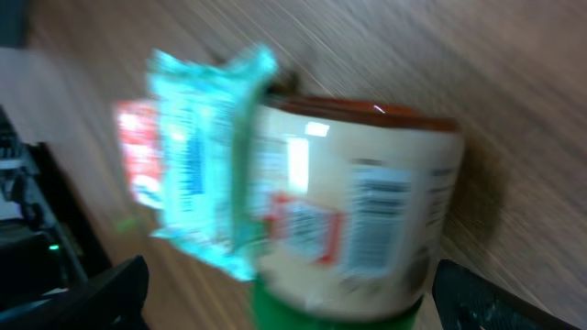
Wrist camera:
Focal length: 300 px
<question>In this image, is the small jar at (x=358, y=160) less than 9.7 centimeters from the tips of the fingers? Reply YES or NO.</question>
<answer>YES</answer>
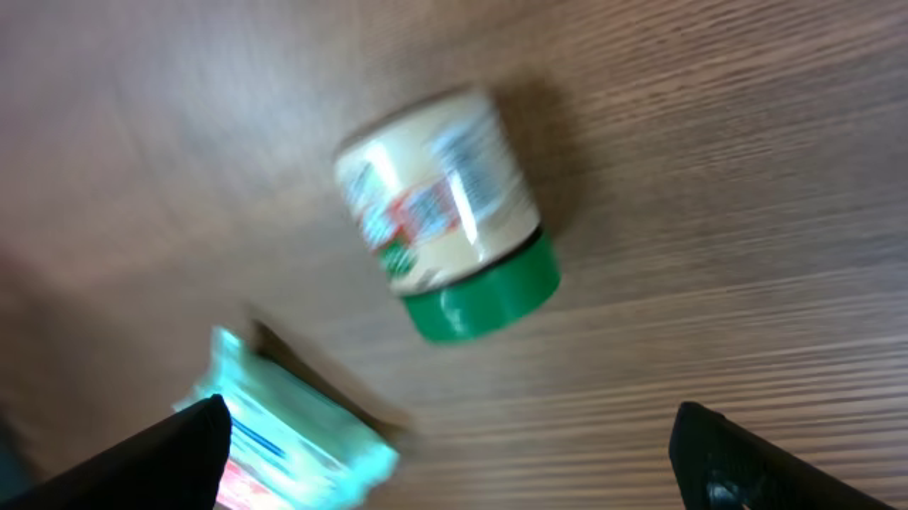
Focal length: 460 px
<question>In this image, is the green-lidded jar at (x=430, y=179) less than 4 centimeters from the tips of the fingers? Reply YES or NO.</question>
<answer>NO</answer>
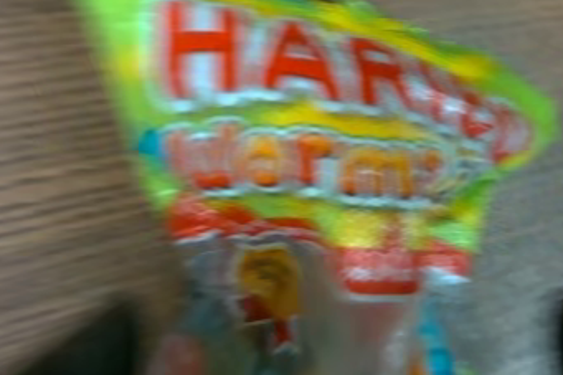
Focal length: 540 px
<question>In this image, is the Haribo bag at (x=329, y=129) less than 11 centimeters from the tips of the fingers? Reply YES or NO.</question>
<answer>YES</answer>
